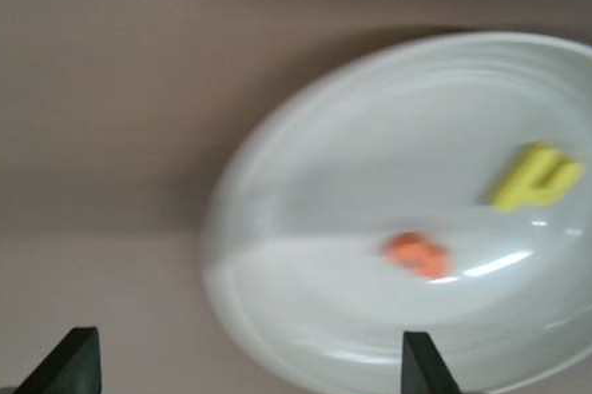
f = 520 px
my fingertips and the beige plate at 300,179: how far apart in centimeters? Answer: ~7.5 centimeters
